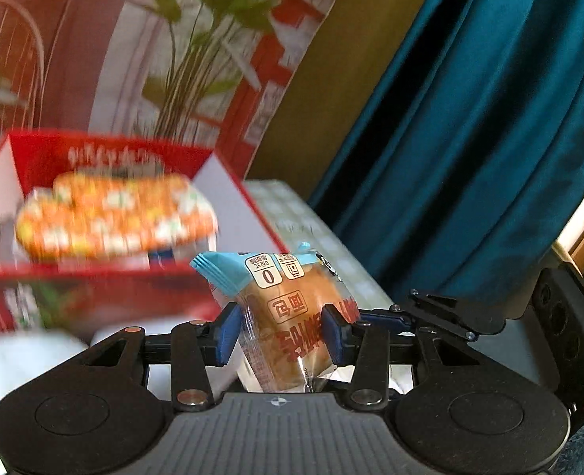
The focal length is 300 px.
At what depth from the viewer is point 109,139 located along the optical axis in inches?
11.48

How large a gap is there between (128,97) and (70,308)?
43.9 cm

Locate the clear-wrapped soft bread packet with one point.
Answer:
[285, 321]

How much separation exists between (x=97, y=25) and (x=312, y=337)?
1.809ft

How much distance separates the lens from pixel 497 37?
1.440 ft

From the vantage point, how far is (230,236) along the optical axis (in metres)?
0.342

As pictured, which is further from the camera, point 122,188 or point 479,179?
point 479,179

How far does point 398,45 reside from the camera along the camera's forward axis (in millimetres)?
622

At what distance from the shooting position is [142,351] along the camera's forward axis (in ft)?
0.265

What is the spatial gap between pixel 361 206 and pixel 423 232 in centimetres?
21.1

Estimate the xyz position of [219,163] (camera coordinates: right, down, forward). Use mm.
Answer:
(-99, -103, 393)

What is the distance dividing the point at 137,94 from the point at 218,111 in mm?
171

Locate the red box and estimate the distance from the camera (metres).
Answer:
[127,281], 0.176 metres

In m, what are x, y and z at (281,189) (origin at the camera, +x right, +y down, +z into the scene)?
(-0.025, -0.118, 0.716)

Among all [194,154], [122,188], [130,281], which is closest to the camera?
[130,281]

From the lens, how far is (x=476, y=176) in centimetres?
54.4

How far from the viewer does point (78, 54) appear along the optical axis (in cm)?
33.1

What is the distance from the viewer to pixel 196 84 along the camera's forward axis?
487mm

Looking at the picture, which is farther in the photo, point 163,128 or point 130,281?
point 163,128
